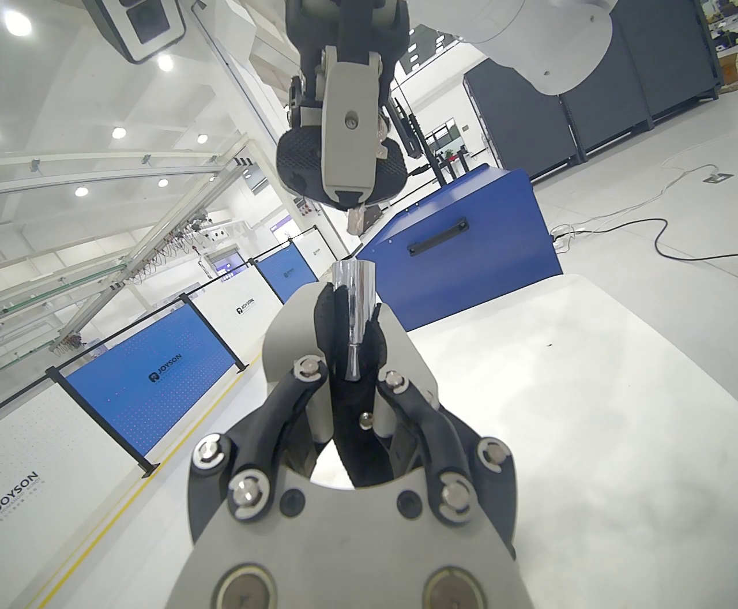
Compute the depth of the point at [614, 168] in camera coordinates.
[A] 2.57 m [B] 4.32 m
A

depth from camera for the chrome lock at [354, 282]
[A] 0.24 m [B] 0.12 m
B

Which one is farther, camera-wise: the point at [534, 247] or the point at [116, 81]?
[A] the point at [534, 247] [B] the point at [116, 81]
B

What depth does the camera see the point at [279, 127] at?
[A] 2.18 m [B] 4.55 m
B

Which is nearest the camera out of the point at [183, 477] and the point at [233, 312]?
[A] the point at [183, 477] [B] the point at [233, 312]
A

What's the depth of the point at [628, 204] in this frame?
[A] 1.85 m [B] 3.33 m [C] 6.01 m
A

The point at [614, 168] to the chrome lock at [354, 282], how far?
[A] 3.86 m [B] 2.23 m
A

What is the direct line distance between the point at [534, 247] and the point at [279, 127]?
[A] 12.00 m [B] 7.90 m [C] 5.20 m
C

